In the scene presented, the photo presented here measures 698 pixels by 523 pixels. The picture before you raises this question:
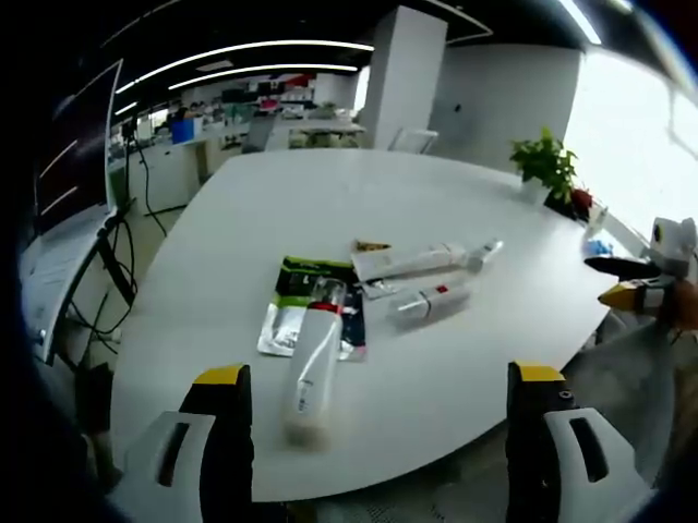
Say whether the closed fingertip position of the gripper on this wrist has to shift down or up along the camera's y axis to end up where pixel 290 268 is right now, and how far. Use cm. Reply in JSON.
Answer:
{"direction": "up", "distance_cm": 5.0}

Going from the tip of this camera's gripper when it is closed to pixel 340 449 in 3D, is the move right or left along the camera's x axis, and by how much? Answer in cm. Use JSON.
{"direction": "left", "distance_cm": 2.4}

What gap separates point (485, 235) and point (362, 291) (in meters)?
0.348

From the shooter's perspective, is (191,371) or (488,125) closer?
(191,371)

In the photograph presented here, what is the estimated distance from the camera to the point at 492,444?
6.16 inches

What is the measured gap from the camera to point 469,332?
0.269m

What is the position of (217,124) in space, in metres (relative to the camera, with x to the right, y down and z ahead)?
(-3.093, -2.883, 3.176)

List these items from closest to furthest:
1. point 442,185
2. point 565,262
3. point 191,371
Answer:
point 191,371
point 565,262
point 442,185

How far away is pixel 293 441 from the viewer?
150 millimetres

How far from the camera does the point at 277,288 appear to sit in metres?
0.280

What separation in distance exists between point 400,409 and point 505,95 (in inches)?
119.88

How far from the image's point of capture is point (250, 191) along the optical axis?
0.525m

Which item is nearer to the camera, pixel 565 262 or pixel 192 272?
pixel 192 272

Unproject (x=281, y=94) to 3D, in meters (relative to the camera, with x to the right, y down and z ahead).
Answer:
(-1.791, -3.474, 3.370)

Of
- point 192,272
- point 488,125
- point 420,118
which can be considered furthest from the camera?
point 420,118

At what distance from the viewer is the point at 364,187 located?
0.604 m

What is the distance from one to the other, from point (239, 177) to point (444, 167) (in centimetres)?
89.6

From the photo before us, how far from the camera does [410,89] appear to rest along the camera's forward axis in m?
2.089

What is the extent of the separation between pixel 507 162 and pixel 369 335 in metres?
2.744

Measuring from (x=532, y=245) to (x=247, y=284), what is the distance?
638 mm

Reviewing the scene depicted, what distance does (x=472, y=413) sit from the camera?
0.608 ft

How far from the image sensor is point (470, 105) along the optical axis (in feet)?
7.264

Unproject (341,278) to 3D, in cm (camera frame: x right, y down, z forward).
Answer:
(-4.1, 1.4, 31.4)

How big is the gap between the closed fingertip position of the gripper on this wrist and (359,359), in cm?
11.1

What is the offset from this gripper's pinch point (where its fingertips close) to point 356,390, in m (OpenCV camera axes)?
(-0.012, 0.067, 0.075)

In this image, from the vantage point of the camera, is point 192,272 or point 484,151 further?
point 484,151

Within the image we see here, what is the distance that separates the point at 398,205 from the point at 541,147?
2.791 feet
